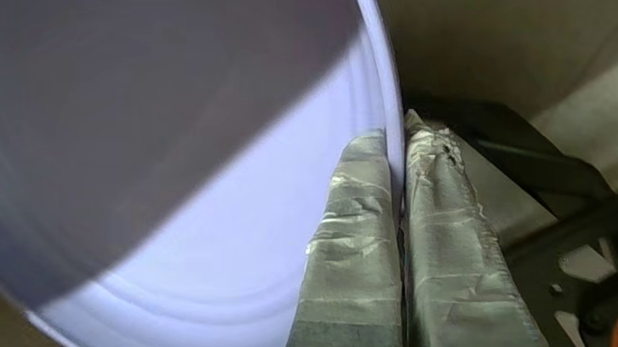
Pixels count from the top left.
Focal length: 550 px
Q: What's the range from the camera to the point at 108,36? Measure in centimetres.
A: 18.4 cm
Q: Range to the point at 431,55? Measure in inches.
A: 27.8 in
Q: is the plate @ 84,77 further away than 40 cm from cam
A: nope
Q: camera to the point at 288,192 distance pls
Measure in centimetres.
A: 17.1 cm
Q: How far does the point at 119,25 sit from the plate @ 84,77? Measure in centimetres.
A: 2.4 cm
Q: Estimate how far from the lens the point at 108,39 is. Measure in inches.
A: 7.3 in
